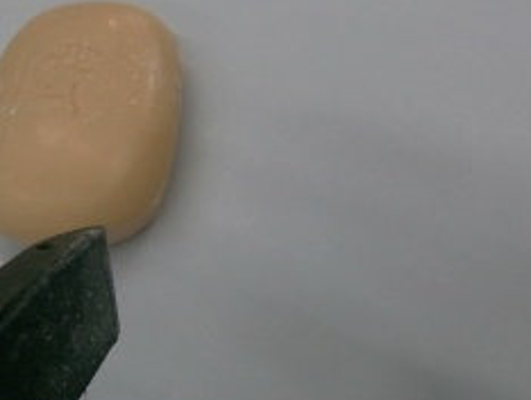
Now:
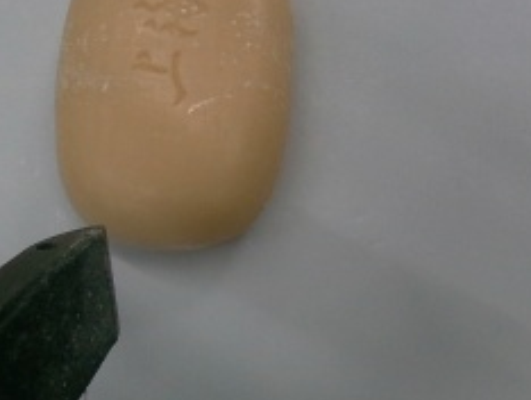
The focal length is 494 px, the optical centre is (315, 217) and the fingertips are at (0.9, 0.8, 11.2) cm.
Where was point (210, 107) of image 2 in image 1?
[100, 120]
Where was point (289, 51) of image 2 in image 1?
[175, 86]
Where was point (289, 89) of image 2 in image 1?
[177, 116]
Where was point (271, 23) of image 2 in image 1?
[157, 63]
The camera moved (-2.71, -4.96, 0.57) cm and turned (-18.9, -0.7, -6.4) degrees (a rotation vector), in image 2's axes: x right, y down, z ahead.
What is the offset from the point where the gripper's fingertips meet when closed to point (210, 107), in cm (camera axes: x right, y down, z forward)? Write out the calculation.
Same point in image 1: (100, 120)
Lens distortion: small
With the camera's turn undone = (100, 120) rotated by (18.9, 0.7, 6.4) degrees = (101, -95)
Disparity in y = -95 - 107 = -202 px
Pixels from centre = -95 - 217 = -312 px
Depth = (focal length * move down - pixels from centre * move ahead) / disparity = (494 * (-4.96) - (-312) * 0.57) / (-202) = (-2450.24 - (-177.84)) / (-202) = -2272.4 / (-202) = 11.2 cm
Right of the camera = (x - centre x) * depth / focal length = (210 - 315) * 11.2 / 494 = -2.4 cm
Down from the camera = (y - centre y) * depth / focal length = (107 - 217) * 11.2 / 494 = -2.5 cm
Offset = (right, down, depth) - fingertips = (-2.4, -2.5, 11.2) - (0.9, 0.8, 11.2) = (-3.3, -3.3, 0.0) cm
If I closed now, would that point be between the fingertips? no
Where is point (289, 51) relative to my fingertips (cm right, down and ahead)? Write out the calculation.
Same point in image 1: (175, 86)
Lens distortion: small
With the camera's turn undone = (175, 86) rotated by (18.9, 0.7, 6.4) degrees = (187, -130)
Disparity in y = -130 - 51 = -181 px
Pixels from centre = -130 - 217 = -347 px
Depth = (focal length * move down - pixels from centre * move ahead) / disparity = (494 * (-4.96) - (-347) * 0.57) / (-181) = (-2450.24 - (-197.79)) / (-181) = -2252.45 / (-181) = 12.4 cm
Right of the camera = (x - centre x) * depth / focal length = (289 - 315) * 12.4 / 494 = -0.7 cm
Down from the camera = (y - centre y) * depth / focal length = (51 - 217) * 12.4 / 494 = -4.2 cm
Offset = (right, down, depth) - fingertips = (-0.7, -4.2, 12.4) - (0.9, 0.8, 11.2) = (-1.6, -5.0, 1.2) cm
If I closed now, would that point be between the fingertips? no
